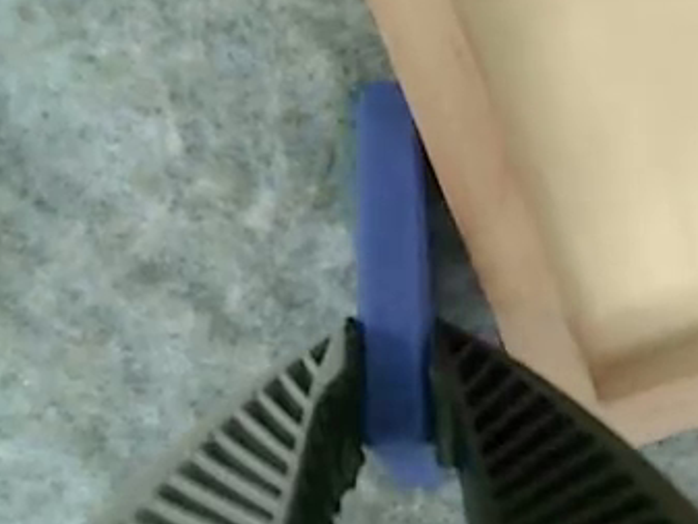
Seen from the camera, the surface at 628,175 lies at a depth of 13 cm.
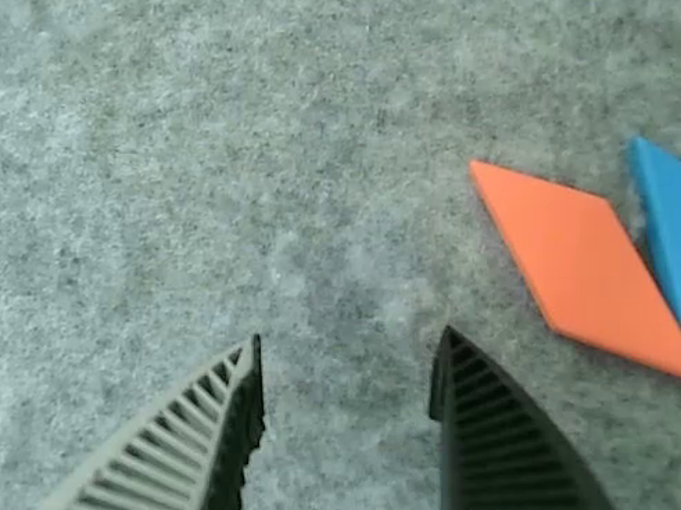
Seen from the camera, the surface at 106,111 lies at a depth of 19 cm.
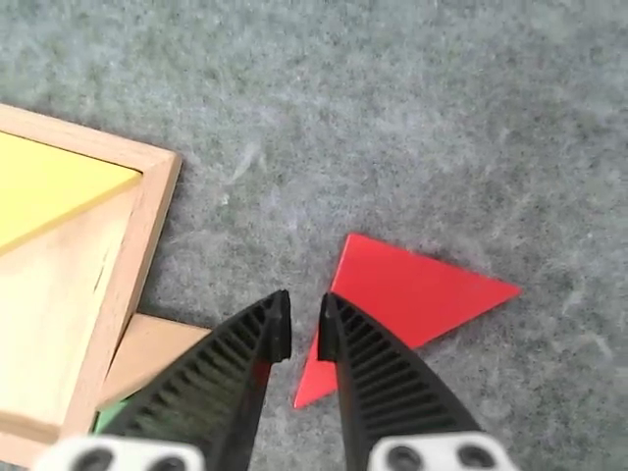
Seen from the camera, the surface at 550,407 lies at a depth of 17 cm.
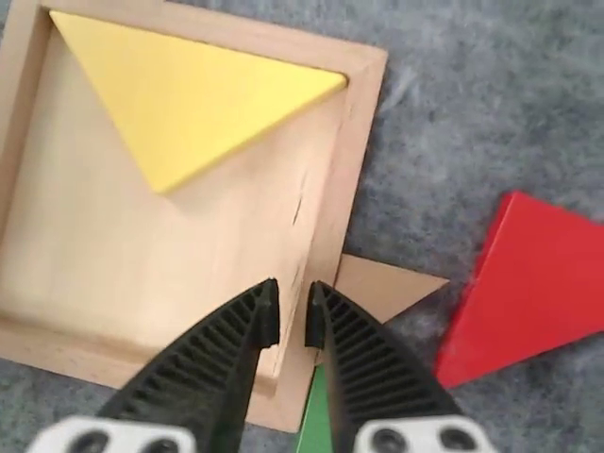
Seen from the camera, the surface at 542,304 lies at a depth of 13 cm.
